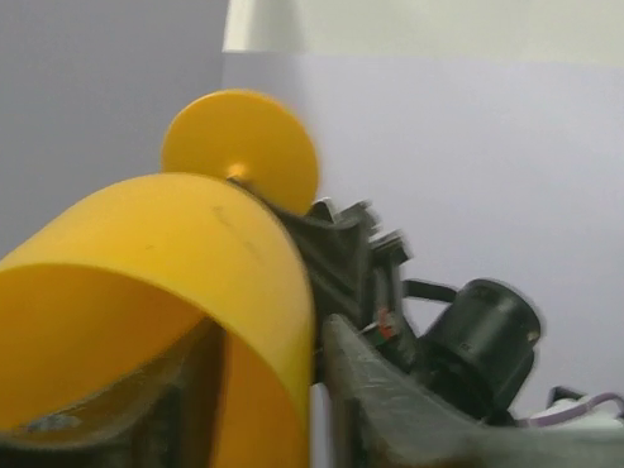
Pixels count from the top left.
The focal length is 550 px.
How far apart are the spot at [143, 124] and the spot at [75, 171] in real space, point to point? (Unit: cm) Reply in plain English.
The distance of the spot at [143, 124] from the spot at [75, 171] is about 15.8 cm.
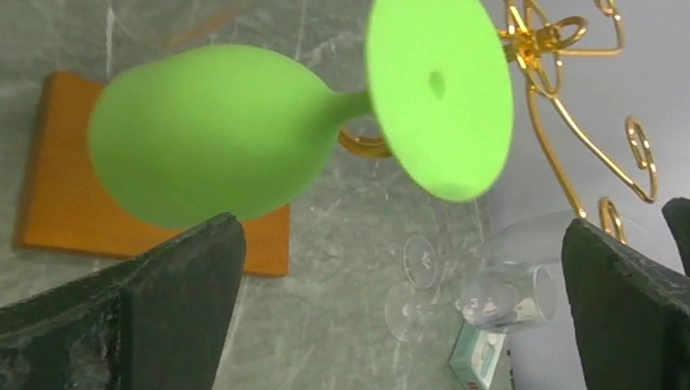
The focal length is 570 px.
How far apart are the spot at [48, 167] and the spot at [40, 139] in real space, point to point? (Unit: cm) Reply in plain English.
The distance of the spot at [48, 167] from the spot at [40, 139] is about 2.0 cm.
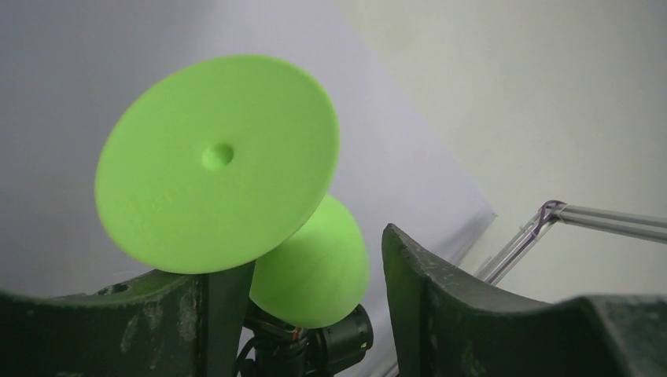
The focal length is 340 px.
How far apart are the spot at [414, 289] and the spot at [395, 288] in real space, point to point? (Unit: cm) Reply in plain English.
The distance of the spot at [414, 289] from the spot at [395, 288] is about 3.0 cm.
